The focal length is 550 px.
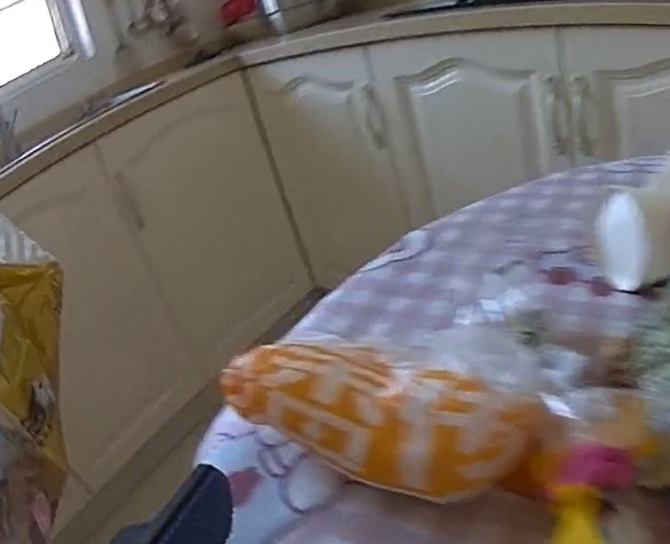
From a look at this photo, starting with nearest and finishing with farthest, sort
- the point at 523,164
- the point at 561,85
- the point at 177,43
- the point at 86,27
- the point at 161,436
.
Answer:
the point at 561,85
the point at 523,164
the point at 161,436
the point at 86,27
the point at 177,43

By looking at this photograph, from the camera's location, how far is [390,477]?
0.578ft

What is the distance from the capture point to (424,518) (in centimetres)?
18.2

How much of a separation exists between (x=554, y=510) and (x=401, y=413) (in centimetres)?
6.4

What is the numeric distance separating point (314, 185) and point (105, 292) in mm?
574

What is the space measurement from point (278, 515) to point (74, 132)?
1.047 m

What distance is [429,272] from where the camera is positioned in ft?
1.054

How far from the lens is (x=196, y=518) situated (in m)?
0.099

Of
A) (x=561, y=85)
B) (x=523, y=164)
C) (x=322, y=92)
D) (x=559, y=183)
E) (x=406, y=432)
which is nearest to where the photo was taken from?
(x=406, y=432)

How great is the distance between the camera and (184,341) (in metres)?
1.315

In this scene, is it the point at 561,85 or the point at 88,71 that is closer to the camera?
the point at 561,85

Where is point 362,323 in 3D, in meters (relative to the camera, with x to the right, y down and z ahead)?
(0.015, 0.028, 0.297)

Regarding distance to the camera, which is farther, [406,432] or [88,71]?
[88,71]

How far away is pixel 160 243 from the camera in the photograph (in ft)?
4.016

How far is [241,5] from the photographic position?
1.691m

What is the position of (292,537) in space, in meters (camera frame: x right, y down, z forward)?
(-0.020, 0.100, 0.192)

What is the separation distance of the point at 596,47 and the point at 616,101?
9.5cm

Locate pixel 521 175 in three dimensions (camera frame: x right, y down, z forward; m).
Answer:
(0.339, -0.184, 0.963)

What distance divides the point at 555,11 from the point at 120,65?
1.389 m

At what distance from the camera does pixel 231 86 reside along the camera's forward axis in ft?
4.228

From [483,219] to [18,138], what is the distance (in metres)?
1.532

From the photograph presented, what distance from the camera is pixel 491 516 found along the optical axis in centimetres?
17.3

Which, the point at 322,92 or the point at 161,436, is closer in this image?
the point at 322,92
